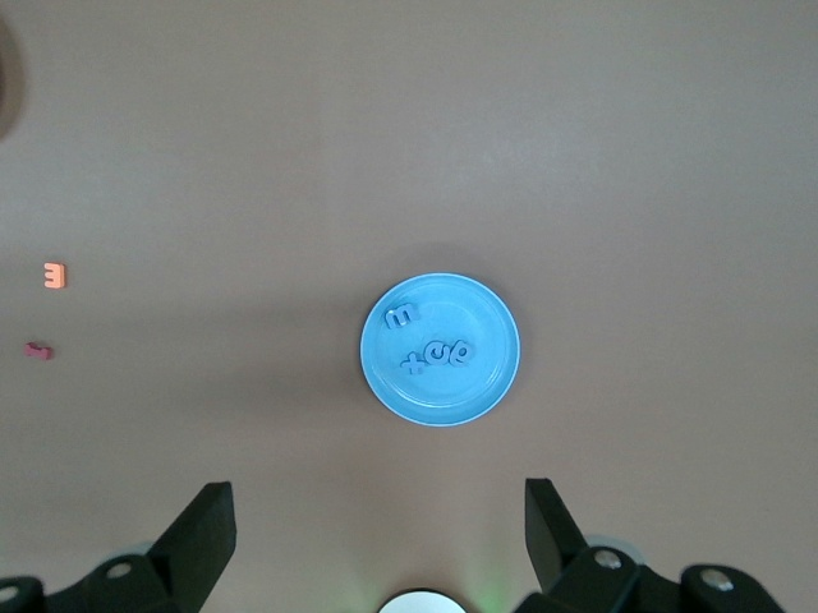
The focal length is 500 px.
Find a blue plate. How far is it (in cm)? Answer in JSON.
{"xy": [441, 337], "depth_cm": 63.2}
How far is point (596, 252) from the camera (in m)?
0.61
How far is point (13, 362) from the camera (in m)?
0.66
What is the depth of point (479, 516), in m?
0.68
